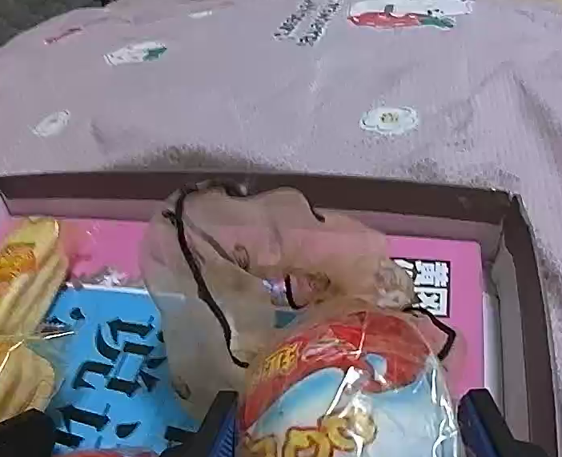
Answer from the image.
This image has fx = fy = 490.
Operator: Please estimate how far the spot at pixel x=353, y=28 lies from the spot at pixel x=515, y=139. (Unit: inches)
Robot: 10.3in
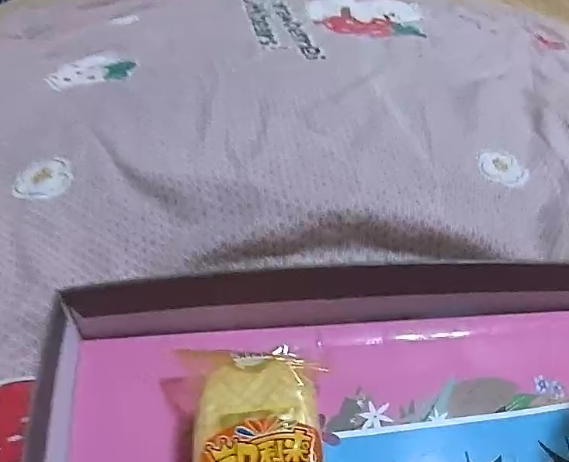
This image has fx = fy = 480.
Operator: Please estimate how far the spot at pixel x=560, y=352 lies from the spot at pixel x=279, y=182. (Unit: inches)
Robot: 6.3in
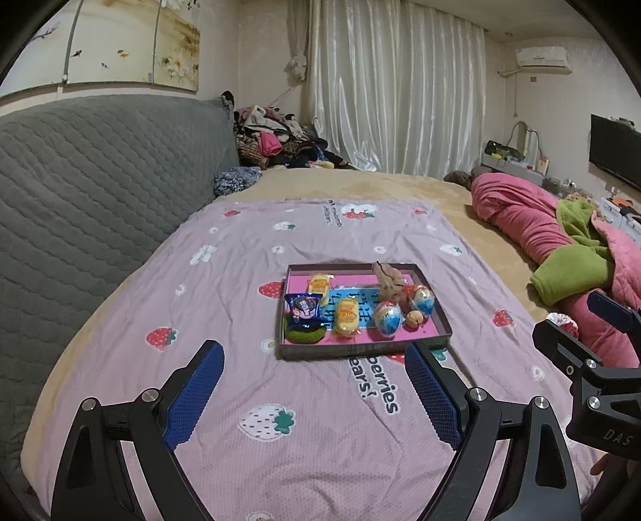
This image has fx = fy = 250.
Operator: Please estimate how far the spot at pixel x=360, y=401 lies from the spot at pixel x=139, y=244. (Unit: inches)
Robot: 29.9in
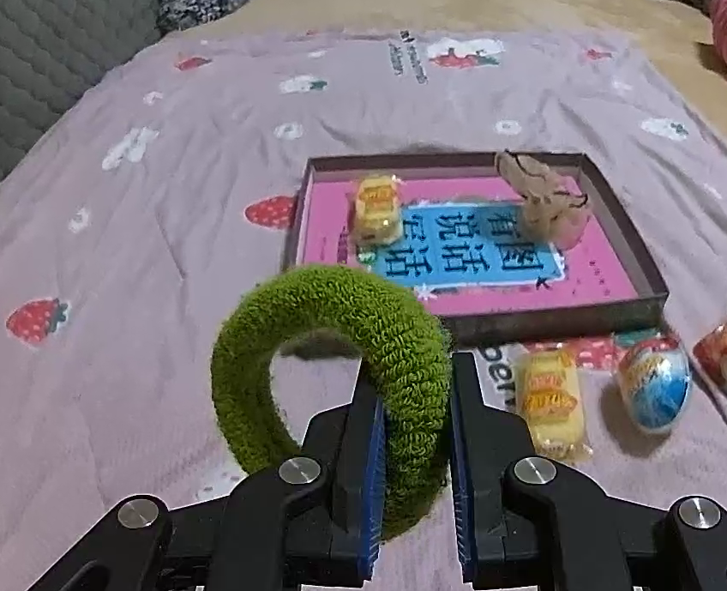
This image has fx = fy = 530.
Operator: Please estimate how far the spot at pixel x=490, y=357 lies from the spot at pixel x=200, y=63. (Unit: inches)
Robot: 28.3in
